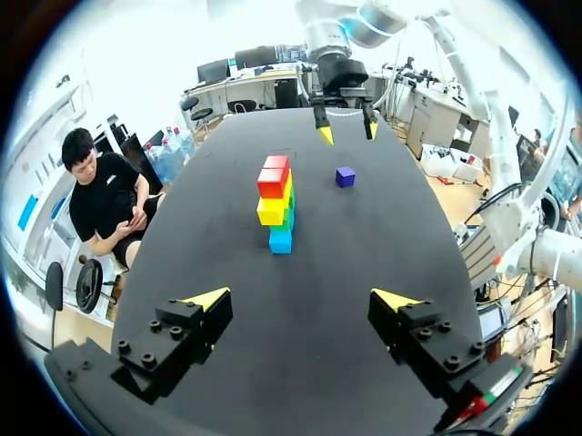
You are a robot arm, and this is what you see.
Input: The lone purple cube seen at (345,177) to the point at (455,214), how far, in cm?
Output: 158.5 cm
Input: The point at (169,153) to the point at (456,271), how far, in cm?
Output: 212.5 cm
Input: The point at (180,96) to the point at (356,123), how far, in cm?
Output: 290.1 cm
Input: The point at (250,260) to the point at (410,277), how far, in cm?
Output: 26.2 cm
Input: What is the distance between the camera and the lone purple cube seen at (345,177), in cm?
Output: 37.4 cm
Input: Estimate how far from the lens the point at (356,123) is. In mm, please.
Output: 616 mm
